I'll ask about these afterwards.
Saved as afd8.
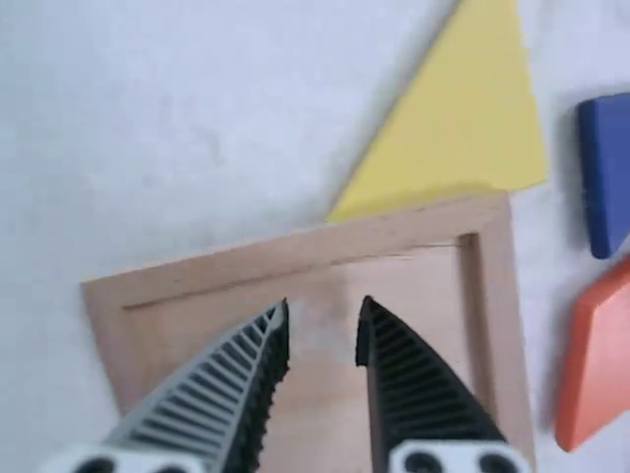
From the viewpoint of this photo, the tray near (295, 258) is 126 millimeters away.
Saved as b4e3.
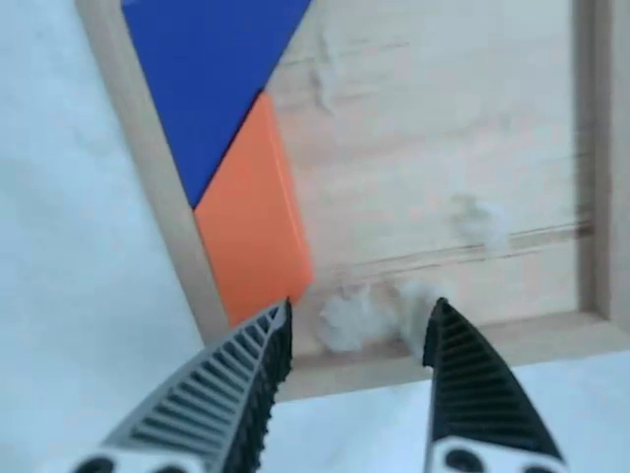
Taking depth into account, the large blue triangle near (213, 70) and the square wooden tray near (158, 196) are 34 millimeters apart.
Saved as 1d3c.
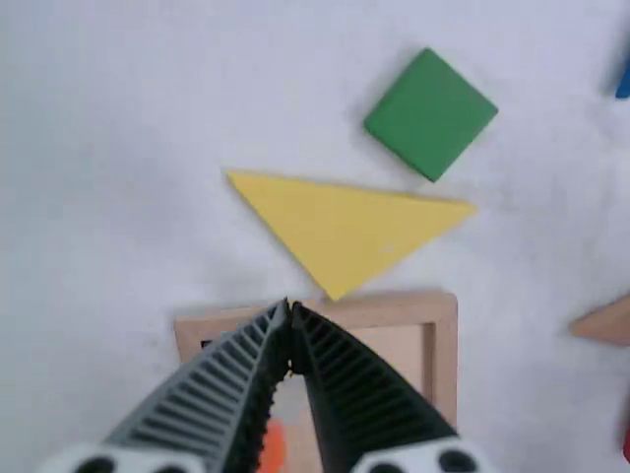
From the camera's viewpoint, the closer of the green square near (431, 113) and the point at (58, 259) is the green square near (431, 113).
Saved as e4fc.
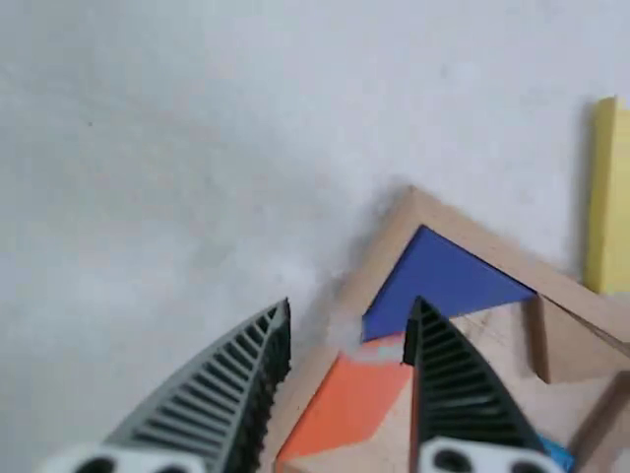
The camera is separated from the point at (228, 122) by 146 millimeters.
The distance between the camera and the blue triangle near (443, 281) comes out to 146 millimeters.
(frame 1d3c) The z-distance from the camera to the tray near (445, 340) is 186 millimeters.
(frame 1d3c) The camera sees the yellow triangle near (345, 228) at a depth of 168 millimeters.
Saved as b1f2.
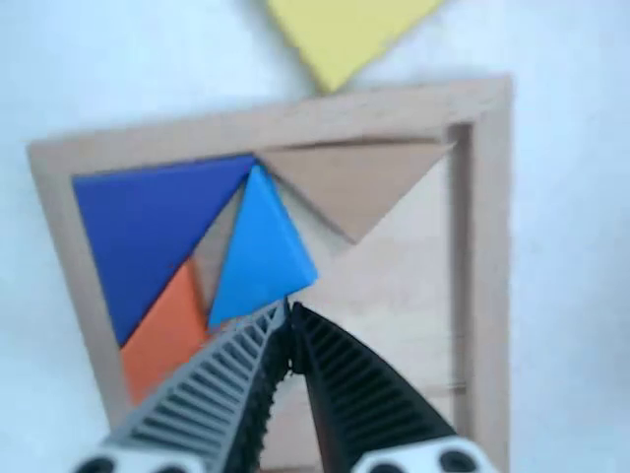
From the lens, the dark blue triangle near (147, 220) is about 112 millimeters away.
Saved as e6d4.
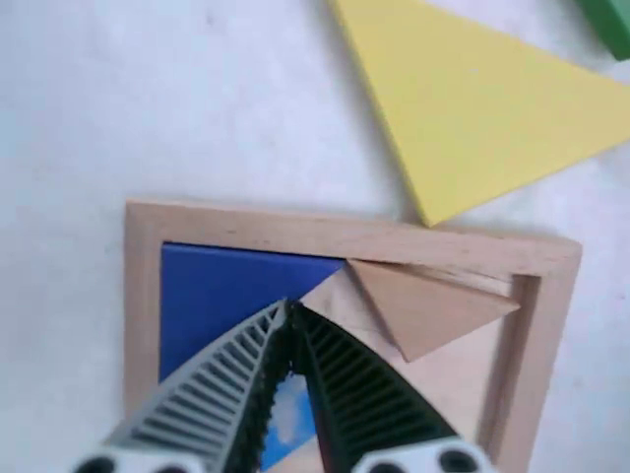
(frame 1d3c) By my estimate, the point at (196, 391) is 94 millimeters from the camera.
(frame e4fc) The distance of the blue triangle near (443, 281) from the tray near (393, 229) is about 23 millimeters.
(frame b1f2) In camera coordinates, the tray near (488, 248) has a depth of 114 millimeters.
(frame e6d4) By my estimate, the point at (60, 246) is 119 millimeters from the camera.
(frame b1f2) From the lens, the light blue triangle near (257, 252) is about 115 millimeters away.
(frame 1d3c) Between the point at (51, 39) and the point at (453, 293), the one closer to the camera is the point at (51, 39).
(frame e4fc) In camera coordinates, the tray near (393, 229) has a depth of 147 millimeters.
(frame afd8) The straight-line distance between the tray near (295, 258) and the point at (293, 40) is 60 millimeters.
